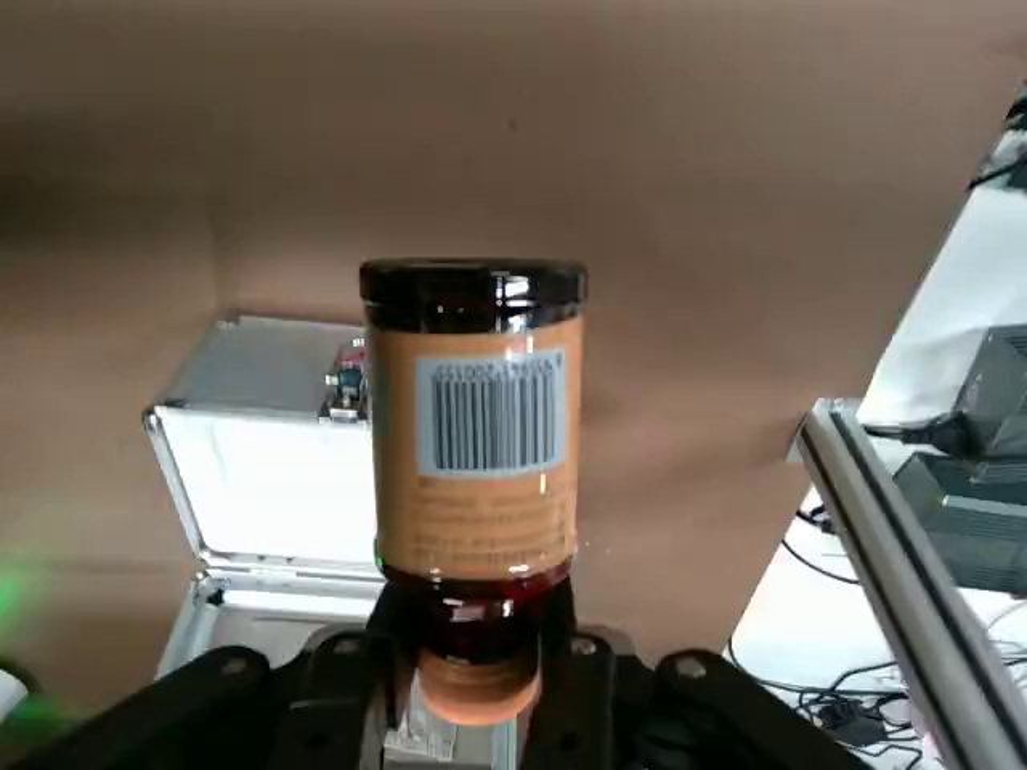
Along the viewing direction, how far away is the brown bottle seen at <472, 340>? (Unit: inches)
4.2 inches.

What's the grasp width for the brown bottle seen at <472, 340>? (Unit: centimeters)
3.9 centimeters.

